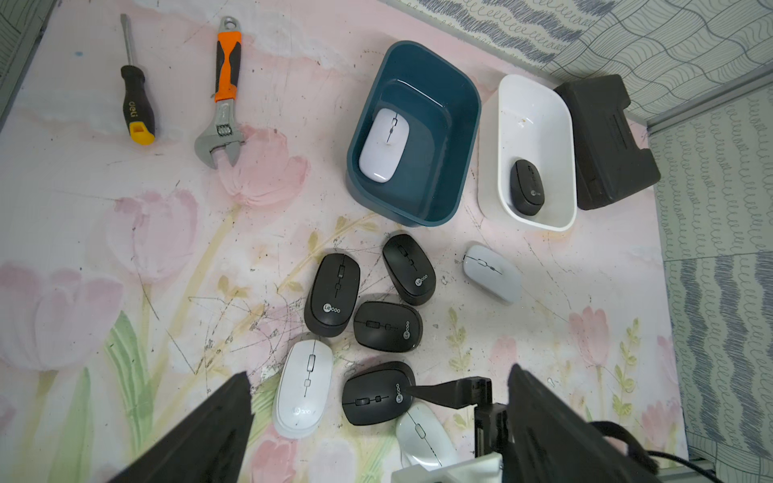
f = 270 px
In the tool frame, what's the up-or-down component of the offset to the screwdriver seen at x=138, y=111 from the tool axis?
up 6.7 cm
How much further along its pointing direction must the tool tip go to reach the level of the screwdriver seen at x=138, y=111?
26.2 cm
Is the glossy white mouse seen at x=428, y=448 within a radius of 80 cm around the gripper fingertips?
yes
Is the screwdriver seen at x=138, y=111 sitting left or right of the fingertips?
left
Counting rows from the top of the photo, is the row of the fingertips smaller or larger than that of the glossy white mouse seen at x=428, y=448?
smaller
